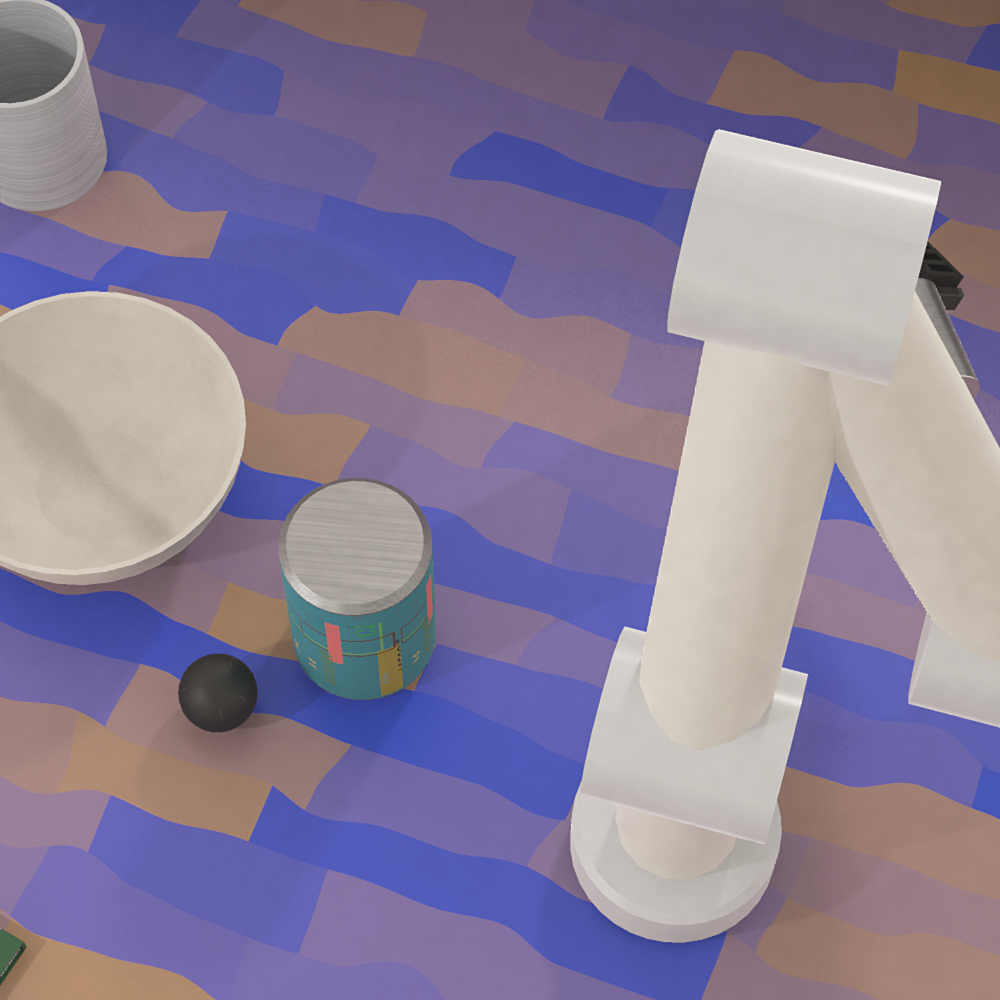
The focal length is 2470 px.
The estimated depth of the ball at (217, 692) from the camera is 1.22 meters.
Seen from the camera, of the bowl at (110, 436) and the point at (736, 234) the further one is the bowl at (110, 436).
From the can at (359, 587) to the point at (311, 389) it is 0.21 meters.
